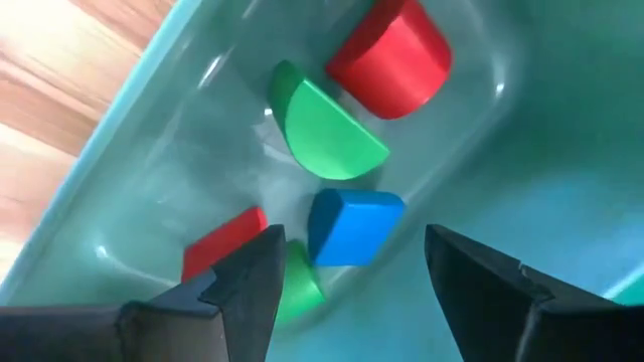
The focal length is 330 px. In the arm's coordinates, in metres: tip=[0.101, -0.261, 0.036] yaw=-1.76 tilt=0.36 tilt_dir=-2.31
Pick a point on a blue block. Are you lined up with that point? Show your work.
Blue block: at (354, 215)
Where the gripper would land: (333, 193)
Gap right in the image ≈ 0.008 m
Gap up in the image ≈ -0.009 m
Image right, in the arm's axes = (cos(yaw), sin(yaw)) = (cos(-1.76), sin(-1.76)) = (-0.188, -0.982)
Image up, in the arm's axes = (-sin(yaw), cos(yaw)) = (0.982, -0.188)
Move = gap right × image right + gap up × image up = 0.008 × (-0.188, -0.982) + (-0.009) × (0.982, -0.188) = (-0.010, -0.006) m
Target = tip + move = (0.101, -0.261) + (-0.010, -0.006) = (0.091, -0.267) m
Distance to move = √((-0.010)² + (-0.006)²) = 0.012 m
Lined up (within 0.02 m)? 0.012 < 0.02, so yes
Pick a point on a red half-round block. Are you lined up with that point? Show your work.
Red half-round block: at (389, 64)
Where the gripper would land: (333, 193)
Gap right in the image ≈ 0.016 m
Gap up in the image ≈ 0.051 m
Image right, in the arm's axes = (cos(yaw), sin(yaw)) = (cos(-1.76), sin(-1.76)) = (-0.188, -0.982)
Image up, in the arm's axes = (-sin(yaw), cos(yaw)) = (0.982, -0.188)
Move = gap right × image right + gap up × image up = 0.016 × (-0.188, -0.982) + 0.051 × (0.982, -0.188) = (0.047, -0.025) m
Target = tip + move = (0.101, -0.261) + (0.047, -0.025) = (0.148, -0.286) m
Distance to move = √(0.047² + (-0.025)²) = 0.053 m
Lined up (within 0.02 m)? 0.053 ≥ 0.02, so no
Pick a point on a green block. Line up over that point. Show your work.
Green block: at (338, 151)
Where the gripper would land: (333, 193)
Gap right in the image ≈ -0.003 m
Gap up in the image ≈ 0.026 m
Image right, in the arm's axes = (cos(yaw), sin(yaw)) = (cos(-1.76), sin(-1.76)) = (-0.188, -0.982)
Image up, in the arm's axes = (-sin(yaw), cos(yaw)) = (0.982, -0.188)
Move = gap right × image right + gap up × image up = -0.003 × (-0.188, -0.982) + 0.026 × (0.982, -0.188) = (0.026, -0.002) m
Target = tip + move = (0.101, -0.261) + (0.026, -0.002) = (0.127, -0.263) m
Distance to move = √(0.026² + (-0.002)²) = 0.026 m
Lined up already (within 0.02 m)? 0.026 ≥ 0.02, so no
